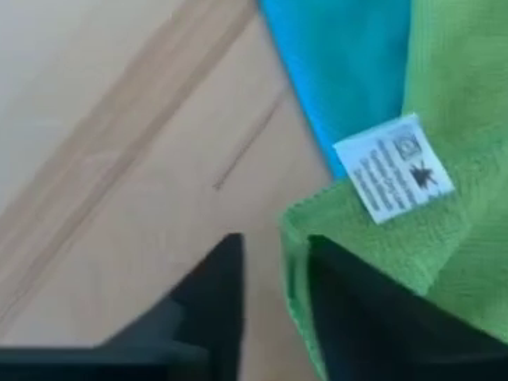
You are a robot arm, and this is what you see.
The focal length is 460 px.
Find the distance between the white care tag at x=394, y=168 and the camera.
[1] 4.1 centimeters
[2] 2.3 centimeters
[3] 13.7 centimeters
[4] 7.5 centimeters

[3] 13.7 centimeters

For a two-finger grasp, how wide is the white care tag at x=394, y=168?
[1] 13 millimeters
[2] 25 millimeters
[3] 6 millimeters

[2] 25 millimeters

